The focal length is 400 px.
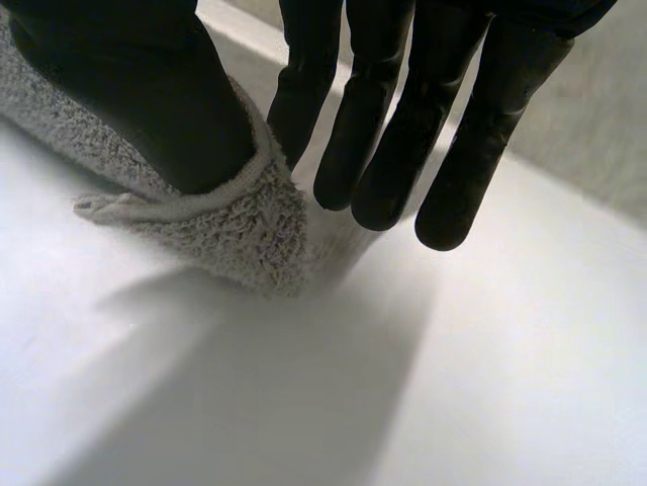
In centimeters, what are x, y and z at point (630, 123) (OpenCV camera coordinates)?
(41.6, -15.6, 52.8)

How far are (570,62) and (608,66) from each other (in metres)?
0.04

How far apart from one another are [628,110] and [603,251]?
24.6 centimetres

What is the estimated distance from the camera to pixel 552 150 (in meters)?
0.58

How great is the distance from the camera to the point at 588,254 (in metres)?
0.39

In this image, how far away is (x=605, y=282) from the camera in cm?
34.0

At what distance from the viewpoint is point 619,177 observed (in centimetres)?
55.8

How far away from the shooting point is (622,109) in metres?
0.53

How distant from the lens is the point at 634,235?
518mm

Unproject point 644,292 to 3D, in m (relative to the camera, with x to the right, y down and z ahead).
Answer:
(0.297, 0.048, 0.361)

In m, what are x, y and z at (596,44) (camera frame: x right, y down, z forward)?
(0.359, -0.254, 0.512)

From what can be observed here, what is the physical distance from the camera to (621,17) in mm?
493

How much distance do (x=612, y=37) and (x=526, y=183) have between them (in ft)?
0.70

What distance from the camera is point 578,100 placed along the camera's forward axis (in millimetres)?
544

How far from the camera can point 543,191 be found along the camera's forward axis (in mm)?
510

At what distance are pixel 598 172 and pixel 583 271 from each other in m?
0.31

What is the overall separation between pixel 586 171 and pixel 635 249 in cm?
15.4
